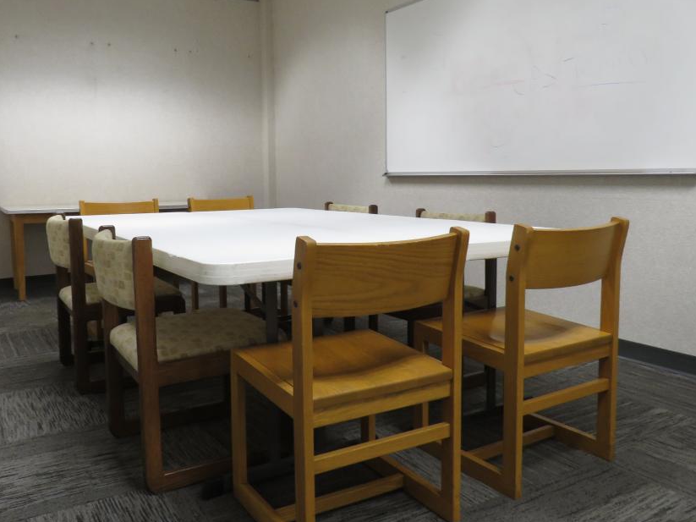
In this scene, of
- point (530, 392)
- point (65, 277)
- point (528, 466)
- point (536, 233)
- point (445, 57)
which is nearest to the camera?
point (536, 233)

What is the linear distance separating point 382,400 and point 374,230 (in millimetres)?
855

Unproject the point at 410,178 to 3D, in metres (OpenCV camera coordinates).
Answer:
(0.43, -0.57, 4.16)

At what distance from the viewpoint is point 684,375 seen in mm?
2701

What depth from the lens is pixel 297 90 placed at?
5358 millimetres

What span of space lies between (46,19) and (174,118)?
127 centimetres

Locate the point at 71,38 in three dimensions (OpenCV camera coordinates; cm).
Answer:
(-228, -183, 485)

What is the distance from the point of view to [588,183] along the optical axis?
3.04 metres

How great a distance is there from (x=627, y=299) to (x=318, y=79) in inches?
124

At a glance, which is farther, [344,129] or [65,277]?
[344,129]

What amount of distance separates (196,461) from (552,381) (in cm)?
149

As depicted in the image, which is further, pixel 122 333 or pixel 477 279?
pixel 477 279

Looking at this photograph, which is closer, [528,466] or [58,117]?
[528,466]

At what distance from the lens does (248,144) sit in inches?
229

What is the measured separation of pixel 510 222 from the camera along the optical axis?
3435mm

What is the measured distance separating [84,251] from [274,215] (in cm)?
88

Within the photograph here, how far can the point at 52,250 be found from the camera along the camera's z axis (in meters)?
2.67

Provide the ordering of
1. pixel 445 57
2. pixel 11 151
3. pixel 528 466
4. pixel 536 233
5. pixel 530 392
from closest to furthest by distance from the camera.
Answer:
pixel 536 233, pixel 528 466, pixel 530 392, pixel 445 57, pixel 11 151

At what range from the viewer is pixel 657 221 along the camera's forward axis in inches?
109

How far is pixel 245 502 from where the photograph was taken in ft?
5.42

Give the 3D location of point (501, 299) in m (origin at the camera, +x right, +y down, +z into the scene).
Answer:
(0.90, 0.23, 3.66)

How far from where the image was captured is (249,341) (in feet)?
5.98

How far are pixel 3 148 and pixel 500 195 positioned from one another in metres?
3.81
